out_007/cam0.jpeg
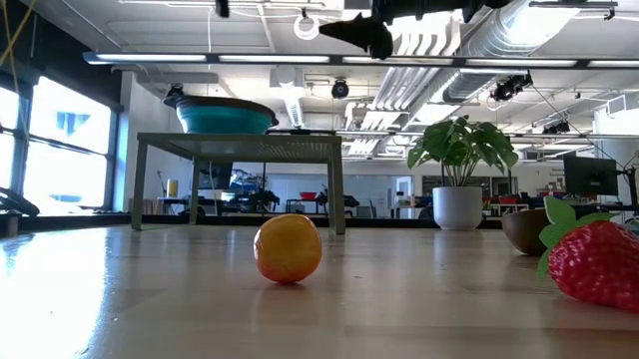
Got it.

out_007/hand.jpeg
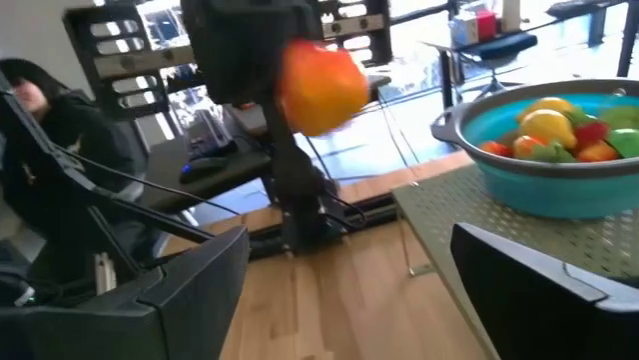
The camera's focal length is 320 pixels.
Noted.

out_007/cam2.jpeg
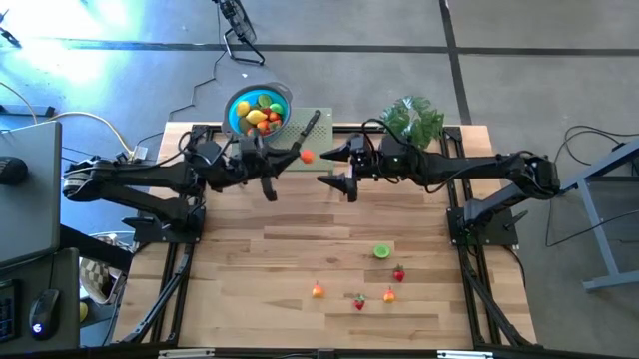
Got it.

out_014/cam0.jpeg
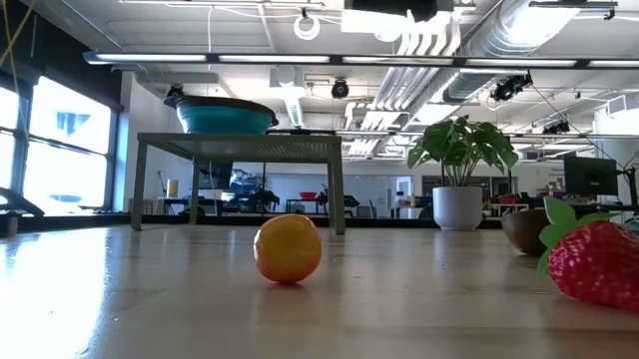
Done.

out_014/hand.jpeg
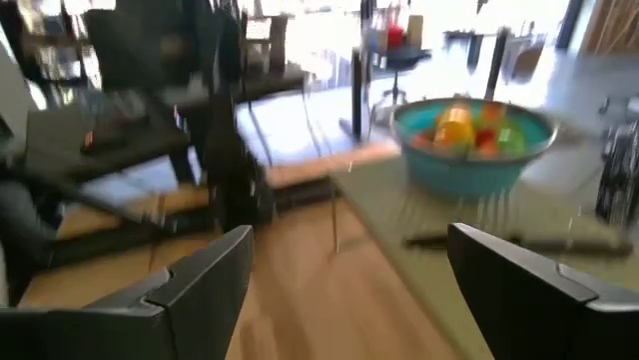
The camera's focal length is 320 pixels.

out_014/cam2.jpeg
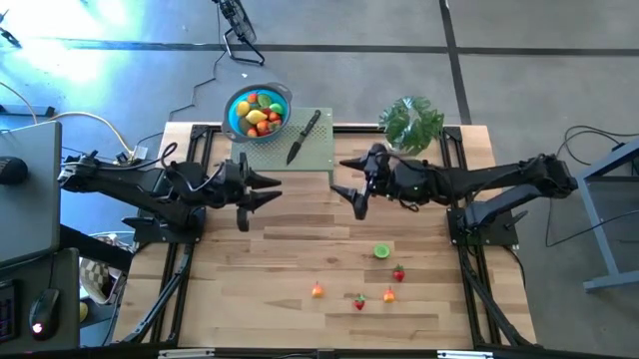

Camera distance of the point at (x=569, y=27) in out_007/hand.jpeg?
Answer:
314.0 cm
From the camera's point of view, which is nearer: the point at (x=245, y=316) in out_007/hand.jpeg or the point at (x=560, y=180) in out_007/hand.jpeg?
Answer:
The point at (x=560, y=180) in out_007/hand.jpeg
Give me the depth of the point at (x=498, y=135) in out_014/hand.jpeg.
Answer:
39.1 cm
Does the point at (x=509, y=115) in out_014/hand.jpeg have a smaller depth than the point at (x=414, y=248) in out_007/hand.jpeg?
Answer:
Yes
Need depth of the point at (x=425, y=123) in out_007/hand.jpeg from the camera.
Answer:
298.0 cm
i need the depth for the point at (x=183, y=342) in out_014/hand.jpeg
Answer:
6.3 cm
